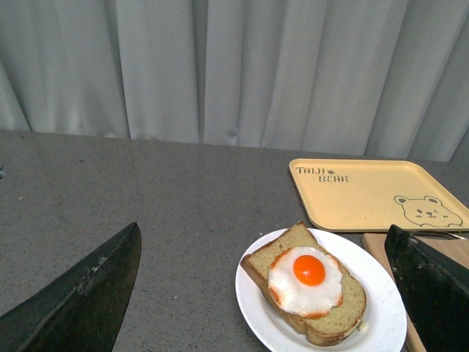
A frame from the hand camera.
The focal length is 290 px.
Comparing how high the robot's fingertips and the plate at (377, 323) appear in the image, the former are higher.
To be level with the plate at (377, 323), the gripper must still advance 12.9 cm.
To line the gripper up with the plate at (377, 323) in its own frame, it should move 15.6 cm to the right and 24.4 cm down.
